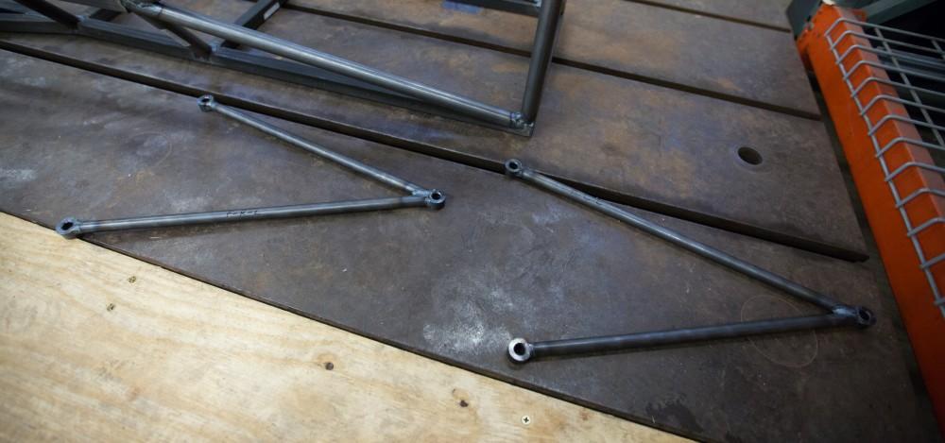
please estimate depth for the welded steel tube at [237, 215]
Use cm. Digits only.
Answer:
45.1
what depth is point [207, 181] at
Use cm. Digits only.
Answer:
48.6
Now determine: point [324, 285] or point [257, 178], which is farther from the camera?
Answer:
point [257, 178]
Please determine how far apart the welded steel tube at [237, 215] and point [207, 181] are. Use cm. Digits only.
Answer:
6.9
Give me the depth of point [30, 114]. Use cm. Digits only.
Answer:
54.2
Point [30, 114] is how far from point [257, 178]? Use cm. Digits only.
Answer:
29.9
